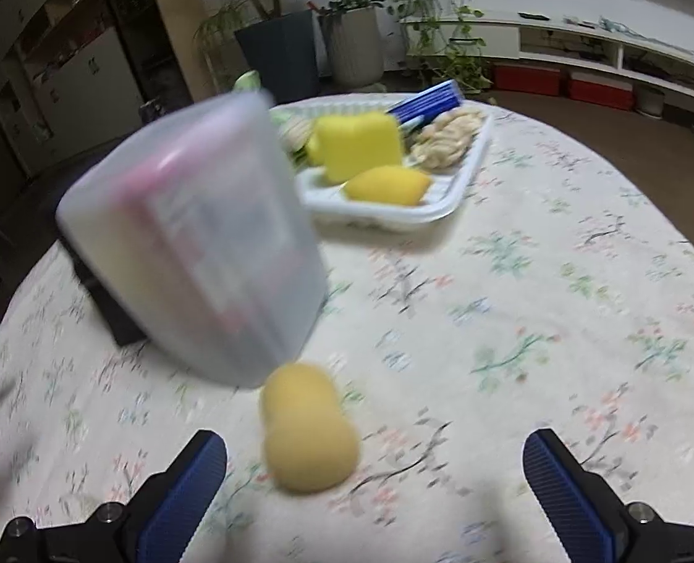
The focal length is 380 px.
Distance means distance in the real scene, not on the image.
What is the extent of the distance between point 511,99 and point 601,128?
1.499 ft

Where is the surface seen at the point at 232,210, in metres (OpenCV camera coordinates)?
(-0.046, -0.029, 0.145)

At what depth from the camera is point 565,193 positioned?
0.831 ft

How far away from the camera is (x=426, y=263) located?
227 millimetres

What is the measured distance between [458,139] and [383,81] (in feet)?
5.98

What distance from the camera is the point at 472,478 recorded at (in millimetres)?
134

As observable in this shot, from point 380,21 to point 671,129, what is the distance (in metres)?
1.54

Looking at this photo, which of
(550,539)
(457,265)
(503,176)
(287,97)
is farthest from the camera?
(287,97)

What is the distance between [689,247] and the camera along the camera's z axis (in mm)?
191

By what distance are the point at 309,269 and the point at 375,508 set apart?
0.402 feet

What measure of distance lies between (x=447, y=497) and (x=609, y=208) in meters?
0.24

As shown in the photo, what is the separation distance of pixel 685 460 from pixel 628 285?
11.1cm

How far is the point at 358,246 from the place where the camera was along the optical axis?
25.0 centimetres

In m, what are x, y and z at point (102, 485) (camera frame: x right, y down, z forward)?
(-0.145, 0.111, 0.162)

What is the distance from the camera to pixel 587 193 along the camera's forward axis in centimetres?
24.9

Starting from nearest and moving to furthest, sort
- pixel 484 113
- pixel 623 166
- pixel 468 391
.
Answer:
pixel 468 391, pixel 484 113, pixel 623 166

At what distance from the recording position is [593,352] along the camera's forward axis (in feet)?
0.52

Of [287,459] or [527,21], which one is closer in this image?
[287,459]

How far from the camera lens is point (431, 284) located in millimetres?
214

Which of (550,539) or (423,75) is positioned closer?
(550,539)

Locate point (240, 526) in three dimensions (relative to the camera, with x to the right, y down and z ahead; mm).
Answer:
(-50, 107, 138)

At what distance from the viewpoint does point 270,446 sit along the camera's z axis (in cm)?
13.5
